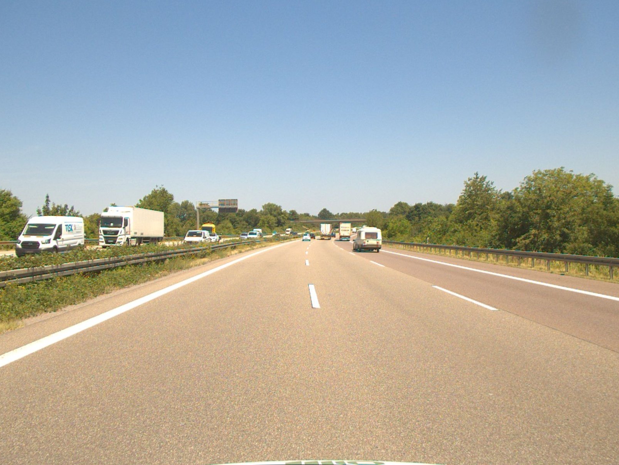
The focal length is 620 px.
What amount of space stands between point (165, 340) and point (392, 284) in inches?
454

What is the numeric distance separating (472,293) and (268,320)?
7586 millimetres

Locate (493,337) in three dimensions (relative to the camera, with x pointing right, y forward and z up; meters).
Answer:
(2.79, 9.53, -1.51)

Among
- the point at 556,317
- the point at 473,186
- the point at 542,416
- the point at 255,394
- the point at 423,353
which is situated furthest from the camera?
the point at 473,186

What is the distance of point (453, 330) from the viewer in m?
10.2

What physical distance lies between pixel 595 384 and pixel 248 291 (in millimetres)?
10948

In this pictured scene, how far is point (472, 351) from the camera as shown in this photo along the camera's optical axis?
8.32 meters

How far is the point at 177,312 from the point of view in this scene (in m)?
12.0

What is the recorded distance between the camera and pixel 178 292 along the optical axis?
631 inches

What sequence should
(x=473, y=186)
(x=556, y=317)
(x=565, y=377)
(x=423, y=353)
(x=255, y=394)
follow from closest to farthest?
1. (x=255, y=394)
2. (x=565, y=377)
3. (x=423, y=353)
4. (x=556, y=317)
5. (x=473, y=186)

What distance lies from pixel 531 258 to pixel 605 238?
4.87m

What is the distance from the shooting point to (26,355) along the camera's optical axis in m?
7.78

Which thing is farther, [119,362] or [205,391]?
[119,362]

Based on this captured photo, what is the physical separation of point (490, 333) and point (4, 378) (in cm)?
699

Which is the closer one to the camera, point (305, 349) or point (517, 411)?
point (517, 411)

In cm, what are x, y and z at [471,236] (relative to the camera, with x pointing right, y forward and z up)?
(1525, 5927, -38)

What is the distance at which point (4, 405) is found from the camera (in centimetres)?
549

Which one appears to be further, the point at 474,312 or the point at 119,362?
the point at 474,312

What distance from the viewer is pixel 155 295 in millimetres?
15148

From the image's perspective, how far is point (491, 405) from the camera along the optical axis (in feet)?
18.6

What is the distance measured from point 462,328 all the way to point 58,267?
10021mm

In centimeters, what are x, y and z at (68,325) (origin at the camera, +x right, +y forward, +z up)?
(-401, 1036, -147)

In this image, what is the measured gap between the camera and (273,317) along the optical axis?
11405mm
